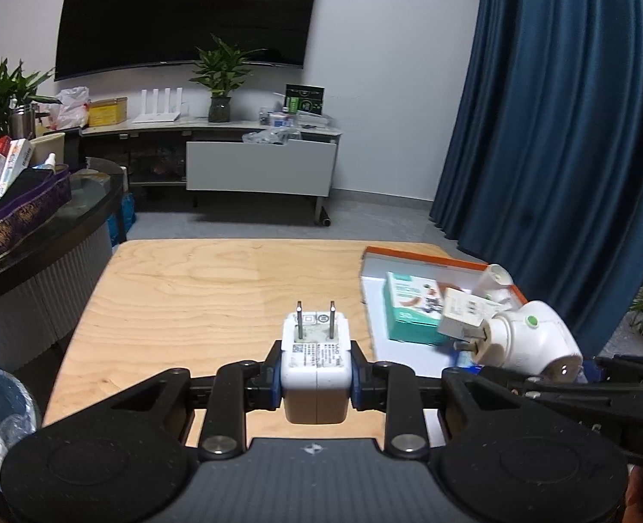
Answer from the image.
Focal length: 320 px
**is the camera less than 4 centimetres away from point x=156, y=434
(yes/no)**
no

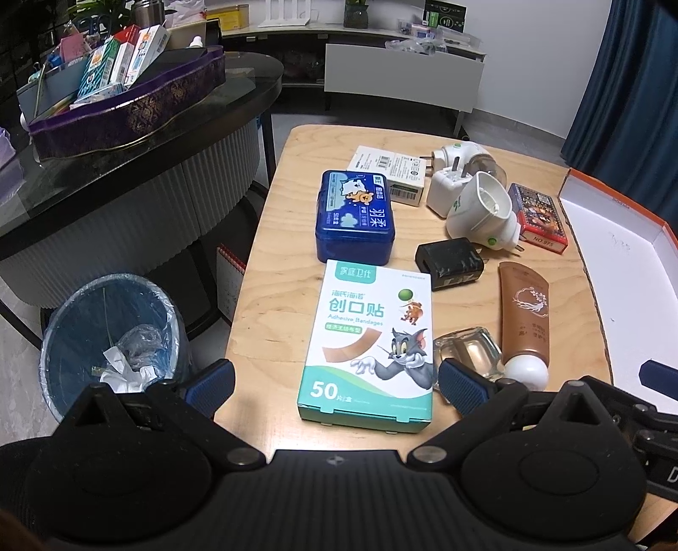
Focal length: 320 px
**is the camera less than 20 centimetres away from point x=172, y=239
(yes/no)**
no

